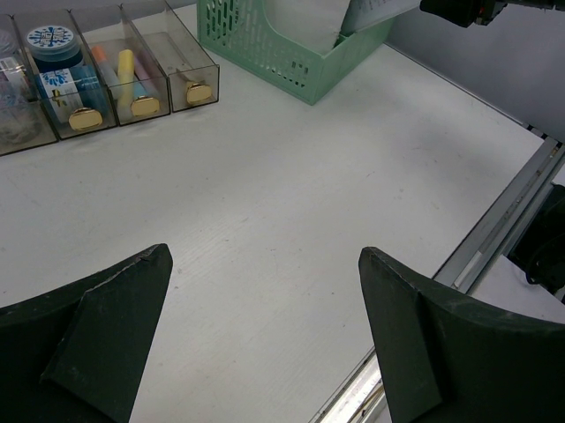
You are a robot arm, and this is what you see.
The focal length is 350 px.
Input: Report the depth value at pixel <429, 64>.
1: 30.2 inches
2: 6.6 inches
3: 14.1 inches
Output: 1
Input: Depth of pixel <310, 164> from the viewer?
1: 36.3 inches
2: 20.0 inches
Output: 2
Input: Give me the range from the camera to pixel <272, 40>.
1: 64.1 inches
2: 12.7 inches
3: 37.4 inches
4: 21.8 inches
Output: 4
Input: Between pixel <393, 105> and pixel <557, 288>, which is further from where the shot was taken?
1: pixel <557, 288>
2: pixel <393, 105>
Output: 2
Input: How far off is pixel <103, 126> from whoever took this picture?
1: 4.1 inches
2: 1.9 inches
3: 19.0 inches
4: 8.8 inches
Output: 3
